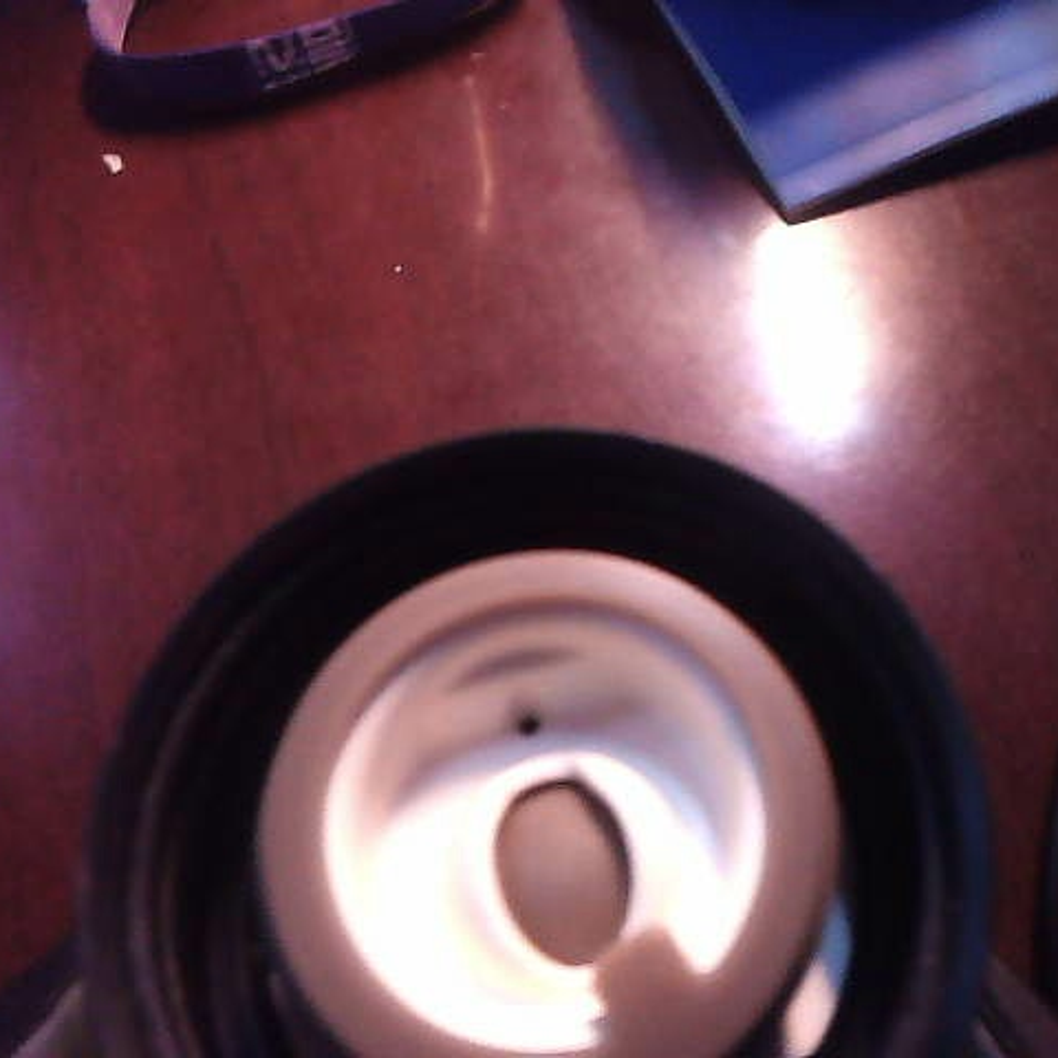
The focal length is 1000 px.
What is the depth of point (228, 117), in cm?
25.6
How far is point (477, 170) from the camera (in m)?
0.24
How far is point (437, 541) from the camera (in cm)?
8.7
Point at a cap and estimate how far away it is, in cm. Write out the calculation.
Location: (543, 796)
Opposite edges: (263, 804), (834, 804)
Size in pixels = 834 - 263 = 571 px
Physical size: about 4.0 cm
Depth = focal length * physical size / size in pixels = 1000 * 4.0 / 571 = 7.0 cm
